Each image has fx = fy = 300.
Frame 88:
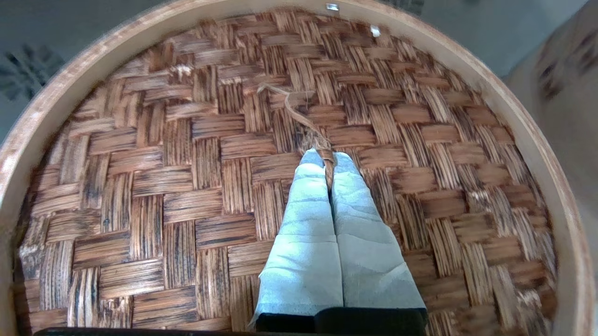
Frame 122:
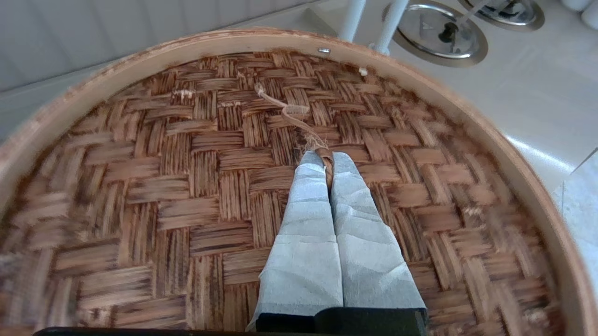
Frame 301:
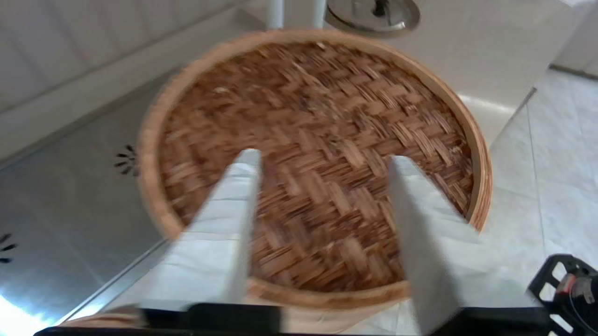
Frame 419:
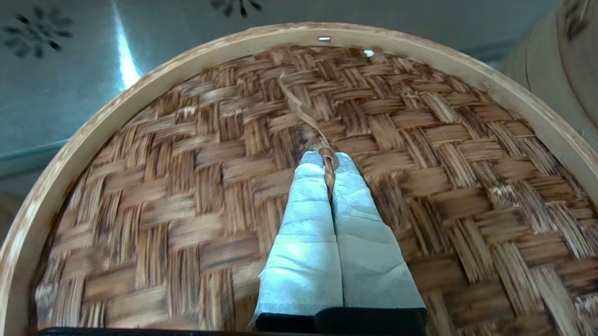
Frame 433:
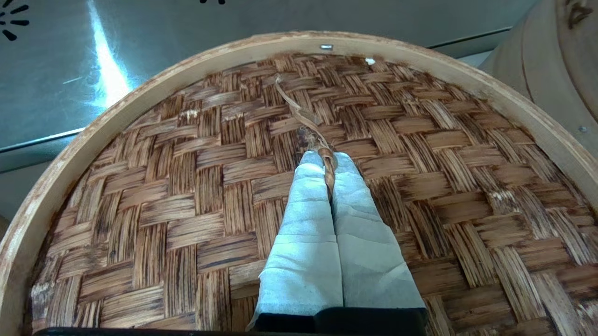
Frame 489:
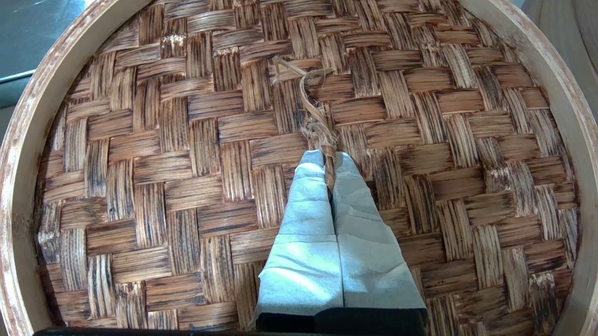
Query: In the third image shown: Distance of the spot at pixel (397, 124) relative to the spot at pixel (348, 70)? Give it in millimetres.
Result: 65 millimeters.
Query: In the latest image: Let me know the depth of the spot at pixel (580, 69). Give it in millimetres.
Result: 187 millimeters.
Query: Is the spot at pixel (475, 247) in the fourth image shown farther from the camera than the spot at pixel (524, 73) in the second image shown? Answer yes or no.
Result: No.
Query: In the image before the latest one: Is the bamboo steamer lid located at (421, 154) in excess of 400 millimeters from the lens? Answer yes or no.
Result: No.
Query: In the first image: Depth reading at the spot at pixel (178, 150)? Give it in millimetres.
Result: 140 millimeters.
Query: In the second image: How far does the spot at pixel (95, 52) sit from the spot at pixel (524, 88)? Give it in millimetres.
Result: 940 millimeters.
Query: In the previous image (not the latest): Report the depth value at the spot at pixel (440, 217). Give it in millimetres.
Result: 139 millimeters.
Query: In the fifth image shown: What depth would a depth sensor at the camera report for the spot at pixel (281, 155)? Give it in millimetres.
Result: 159 millimeters.
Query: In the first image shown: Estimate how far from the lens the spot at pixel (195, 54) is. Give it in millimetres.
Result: 170 millimeters.
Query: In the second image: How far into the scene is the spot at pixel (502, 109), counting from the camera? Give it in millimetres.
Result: 703 millimeters.
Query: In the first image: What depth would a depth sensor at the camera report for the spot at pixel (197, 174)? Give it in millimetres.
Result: 136 millimeters.
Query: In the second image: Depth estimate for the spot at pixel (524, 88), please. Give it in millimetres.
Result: 750 millimeters.
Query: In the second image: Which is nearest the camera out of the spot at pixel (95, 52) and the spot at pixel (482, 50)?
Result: The spot at pixel (95, 52).
